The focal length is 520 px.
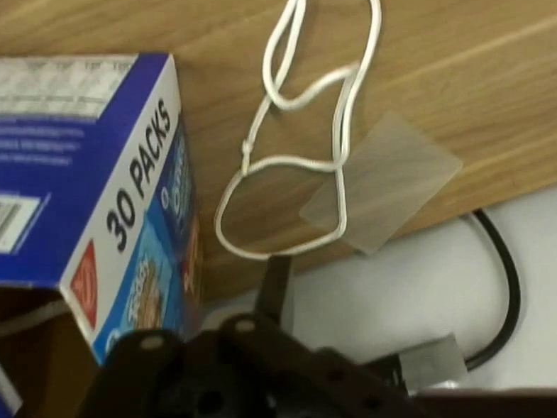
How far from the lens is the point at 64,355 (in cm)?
48.4

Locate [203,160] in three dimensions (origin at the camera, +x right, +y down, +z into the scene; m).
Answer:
(-0.064, -0.043, 0.462)

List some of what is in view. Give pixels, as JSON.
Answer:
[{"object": "black cable", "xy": [513, 284]}]

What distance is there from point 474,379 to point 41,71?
1.367ft

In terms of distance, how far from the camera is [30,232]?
0.24 metres

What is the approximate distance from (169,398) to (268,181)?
0.38m

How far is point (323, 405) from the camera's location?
84 mm

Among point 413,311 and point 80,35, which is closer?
point 80,35

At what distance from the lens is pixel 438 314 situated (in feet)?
1.57

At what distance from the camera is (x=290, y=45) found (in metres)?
0.39

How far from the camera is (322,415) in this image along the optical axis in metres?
0.08

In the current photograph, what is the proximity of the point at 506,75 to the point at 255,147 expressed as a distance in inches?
8.61

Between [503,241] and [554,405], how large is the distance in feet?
1.40

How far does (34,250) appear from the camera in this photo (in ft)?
0.77

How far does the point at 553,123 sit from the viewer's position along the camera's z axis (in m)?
0.43

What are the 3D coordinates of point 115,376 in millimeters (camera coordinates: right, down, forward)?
(-30, 31, 101)

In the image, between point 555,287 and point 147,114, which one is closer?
point 147,114

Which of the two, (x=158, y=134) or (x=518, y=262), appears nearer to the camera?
(x=158, y=134)
